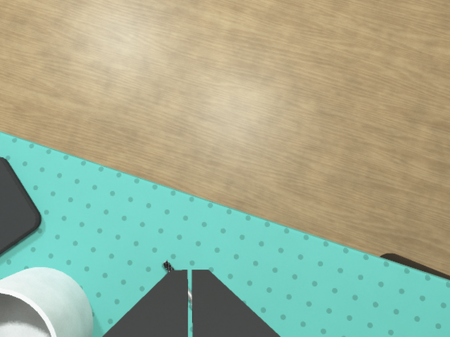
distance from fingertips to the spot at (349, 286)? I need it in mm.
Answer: 295 millimeters
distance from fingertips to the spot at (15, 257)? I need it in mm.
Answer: 317 millimeters
